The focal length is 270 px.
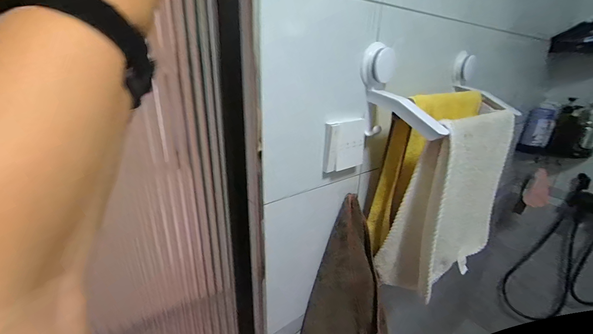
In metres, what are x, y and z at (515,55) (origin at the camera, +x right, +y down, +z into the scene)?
(0.737, -0.375, 0.904)

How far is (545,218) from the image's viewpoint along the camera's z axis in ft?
3.14

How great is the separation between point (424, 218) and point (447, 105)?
0.21 m

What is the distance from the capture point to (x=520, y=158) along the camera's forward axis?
1005 millimetres

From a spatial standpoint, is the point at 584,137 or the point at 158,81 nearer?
the point at 158,81

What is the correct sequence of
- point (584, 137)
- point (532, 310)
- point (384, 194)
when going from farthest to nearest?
point (532, 310) > point (584, 137) > point (384, 194)

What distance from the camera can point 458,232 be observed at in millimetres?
555

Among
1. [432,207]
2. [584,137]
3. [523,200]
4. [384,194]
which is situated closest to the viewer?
[432,207]

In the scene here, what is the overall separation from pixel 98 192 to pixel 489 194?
684 millimetres

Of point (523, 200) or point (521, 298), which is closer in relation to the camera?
point (523, 200)

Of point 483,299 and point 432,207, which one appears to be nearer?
point 432,207

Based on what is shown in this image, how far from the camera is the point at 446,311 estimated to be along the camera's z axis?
1.29 metres

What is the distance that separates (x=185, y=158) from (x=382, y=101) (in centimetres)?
37.3

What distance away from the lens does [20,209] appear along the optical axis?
0.10 meters

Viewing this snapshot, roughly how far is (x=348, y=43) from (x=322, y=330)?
55.1 cm

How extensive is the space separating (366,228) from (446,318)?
1.13 m

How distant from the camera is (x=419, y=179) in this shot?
455 mm

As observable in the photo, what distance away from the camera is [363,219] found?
540 mm

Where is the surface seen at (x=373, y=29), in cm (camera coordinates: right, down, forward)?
(12.6, -22.5, 44.2)

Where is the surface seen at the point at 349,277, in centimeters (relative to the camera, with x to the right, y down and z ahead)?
(10.5, 21.8, 53.1)

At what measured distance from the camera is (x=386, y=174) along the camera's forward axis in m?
0.52

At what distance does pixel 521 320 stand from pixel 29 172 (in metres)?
1.59

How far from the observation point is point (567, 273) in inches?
38.51
